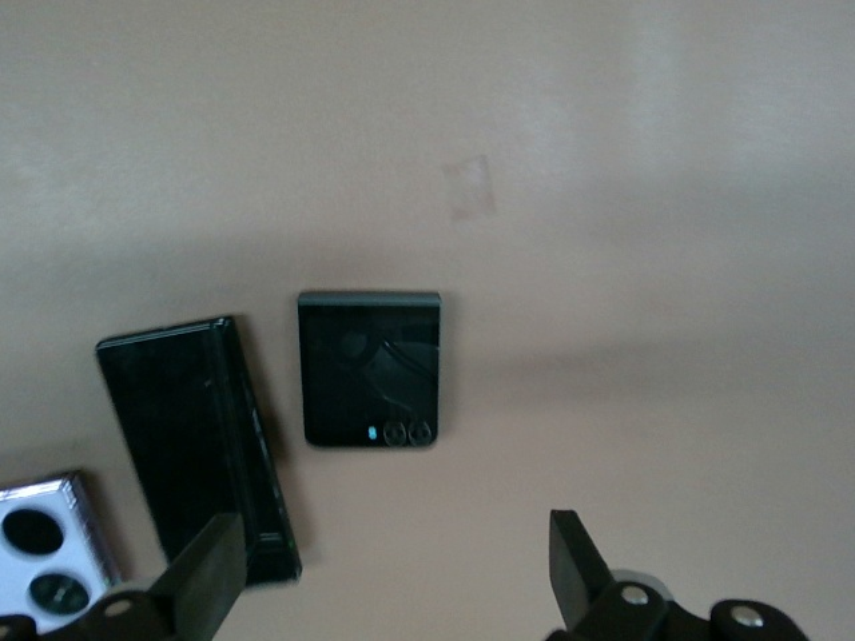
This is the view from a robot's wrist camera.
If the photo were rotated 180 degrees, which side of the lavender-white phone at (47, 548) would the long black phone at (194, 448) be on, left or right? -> left
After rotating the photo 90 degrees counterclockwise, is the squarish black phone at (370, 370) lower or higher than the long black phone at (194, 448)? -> higher
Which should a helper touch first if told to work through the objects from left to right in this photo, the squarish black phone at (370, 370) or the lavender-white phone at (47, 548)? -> the lavender-white phone
